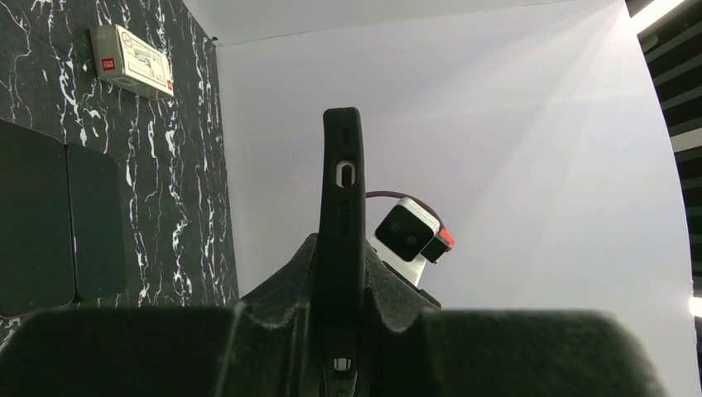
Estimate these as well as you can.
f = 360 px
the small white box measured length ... 4.1 inches
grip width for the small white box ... 2.4 inches
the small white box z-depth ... 15.8 inches
